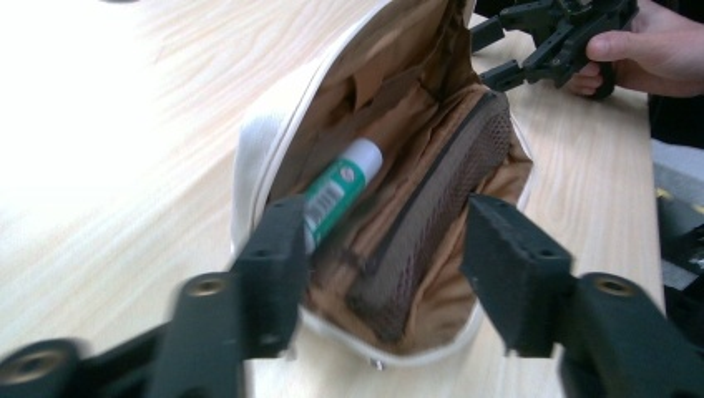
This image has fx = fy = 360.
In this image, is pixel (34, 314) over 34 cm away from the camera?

No

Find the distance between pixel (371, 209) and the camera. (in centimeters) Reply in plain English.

The estimated depth of pixel (371, 209) from the camera is 21.8 cm.

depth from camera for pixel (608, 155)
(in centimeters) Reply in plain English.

From the lens, pixel (608, 155) is about 30.9 cm away.

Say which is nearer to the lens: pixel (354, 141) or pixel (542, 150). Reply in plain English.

Comparing pixel (354, 141) with pixel (542, 150), the nearer to the camera is pixel (354, 141).

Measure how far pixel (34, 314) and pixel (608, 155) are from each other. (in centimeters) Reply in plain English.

In the real scene, pixel (34, 314) and pixel (608, 155) are separated by 40.6 cm, point to point.

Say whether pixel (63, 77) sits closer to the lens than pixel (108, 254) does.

No

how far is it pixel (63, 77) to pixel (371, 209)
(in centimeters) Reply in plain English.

The segment joining pixel (63, 77) and pixel (371, 209) has a length of 24.6 cm.

